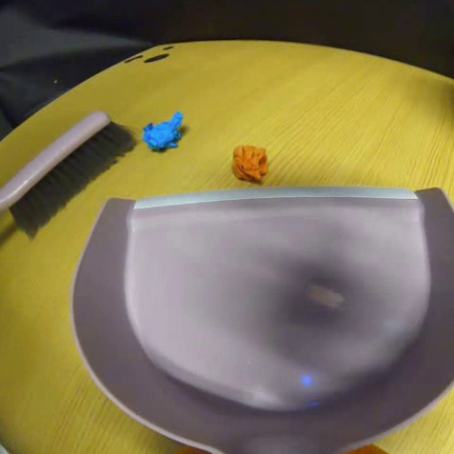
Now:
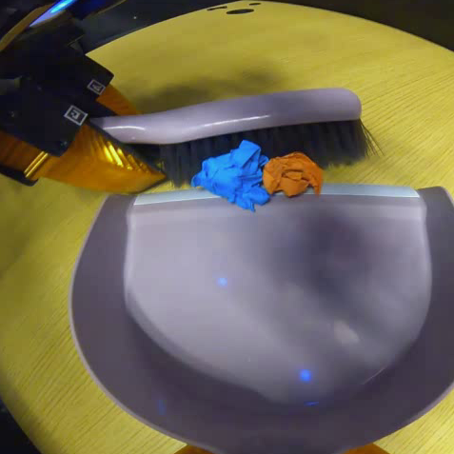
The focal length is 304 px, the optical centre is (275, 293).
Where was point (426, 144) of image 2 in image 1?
[362, 141]
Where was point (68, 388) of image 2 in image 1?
[99, 444]
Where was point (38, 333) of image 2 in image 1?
[53, 396]
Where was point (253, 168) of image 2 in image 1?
moved
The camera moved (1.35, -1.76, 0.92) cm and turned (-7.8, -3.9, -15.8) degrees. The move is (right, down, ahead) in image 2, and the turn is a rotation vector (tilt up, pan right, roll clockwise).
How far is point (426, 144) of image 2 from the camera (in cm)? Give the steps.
Match in image 1: (362, 141)
Lens distortion: too large to triangulate
Depth ~ 19.1 cm
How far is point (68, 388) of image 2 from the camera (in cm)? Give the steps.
Match in image 1: (99, 444)
Lens distortion: too large to triangulate
Depth ~ 16.2 cm
